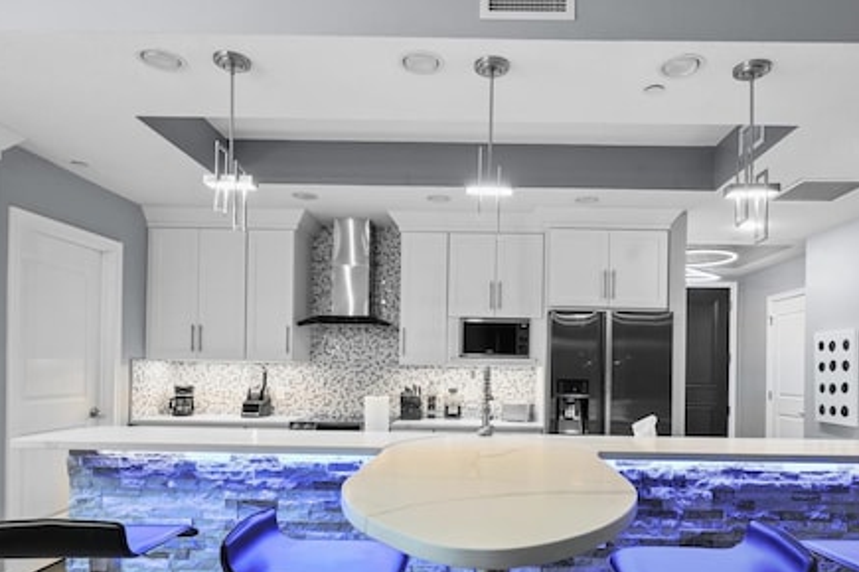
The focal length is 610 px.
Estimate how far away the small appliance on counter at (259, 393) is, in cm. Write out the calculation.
Edge pixels: (264, 367), (264, 417)
True span ≈ 39.8 cm
Apparent span = 417 − 367 = 50 px
Distance from the camera = focal length × true span / apparent span = 610 × 39.8 / 50 = 485.6 cm
